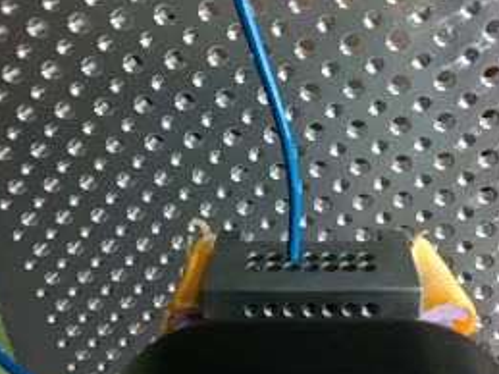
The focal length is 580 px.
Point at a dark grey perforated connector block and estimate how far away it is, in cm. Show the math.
Position in the image: (351, 282)
Opposite edges: (206, 277), (416, 274)
Size in the image = √((416 - 206)² + (277 - 274)²) = 210 px
Physical size ≈ 3.8 cm
Distance = focal length × physical size / size in the image = 580 × 3.8 / 210 = 10.5 cm
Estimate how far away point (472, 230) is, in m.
0.29
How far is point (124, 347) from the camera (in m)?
0.36
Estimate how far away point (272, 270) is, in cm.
10.8
